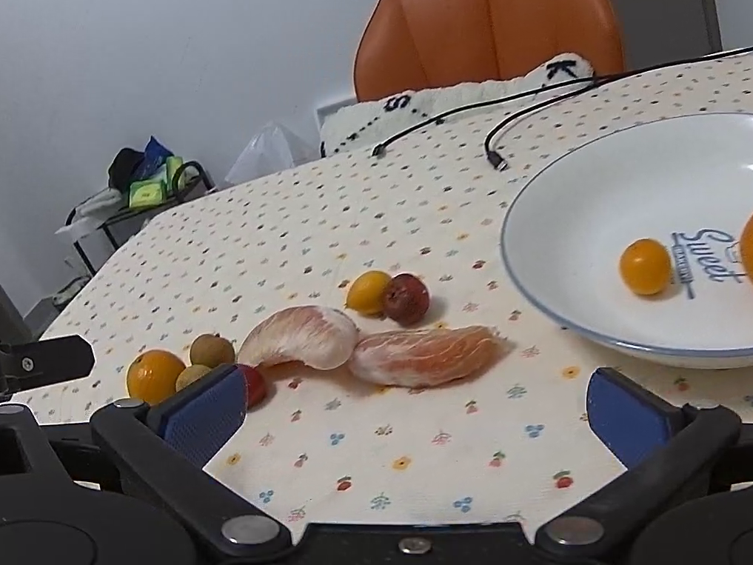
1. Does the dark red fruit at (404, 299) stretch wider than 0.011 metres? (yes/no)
Yes
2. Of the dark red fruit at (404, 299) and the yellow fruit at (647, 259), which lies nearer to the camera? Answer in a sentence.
When the dark red fruit at (404, 299) and the yellow fruit at (647, 259) are compared by distance to the camera, the closer is the yellow fruit.
